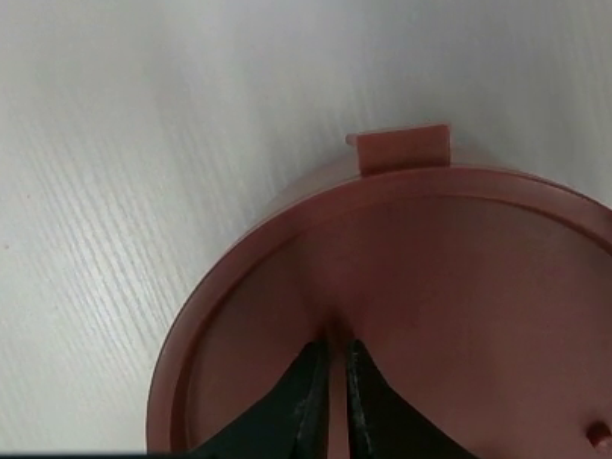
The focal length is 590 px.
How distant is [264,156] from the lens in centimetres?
22.5

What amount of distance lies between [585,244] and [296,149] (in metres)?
0.119

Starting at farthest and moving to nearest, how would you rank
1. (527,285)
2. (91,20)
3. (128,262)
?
(128,262) > (91,20) > (527,285)

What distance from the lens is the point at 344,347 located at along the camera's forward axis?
0.468 ft

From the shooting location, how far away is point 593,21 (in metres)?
0.205

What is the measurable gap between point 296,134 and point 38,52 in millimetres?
97

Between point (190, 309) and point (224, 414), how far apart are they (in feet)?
0.106

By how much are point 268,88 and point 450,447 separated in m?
0.165

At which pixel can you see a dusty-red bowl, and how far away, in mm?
[520,294], 136 mm

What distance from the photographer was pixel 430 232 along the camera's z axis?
0.133 meters

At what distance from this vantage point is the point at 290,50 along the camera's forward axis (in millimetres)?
216

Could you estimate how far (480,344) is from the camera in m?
0.140

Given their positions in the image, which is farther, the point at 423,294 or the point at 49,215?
the point at 49,215

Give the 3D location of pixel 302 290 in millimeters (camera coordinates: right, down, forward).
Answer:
(-1, 14, 139)

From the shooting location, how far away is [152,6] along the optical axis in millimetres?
216

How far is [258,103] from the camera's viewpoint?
0.221 meters

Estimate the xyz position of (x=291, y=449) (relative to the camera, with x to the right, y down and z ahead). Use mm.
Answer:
(-2, 30, 79)

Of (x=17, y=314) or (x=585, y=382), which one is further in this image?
(x=17, y=314)
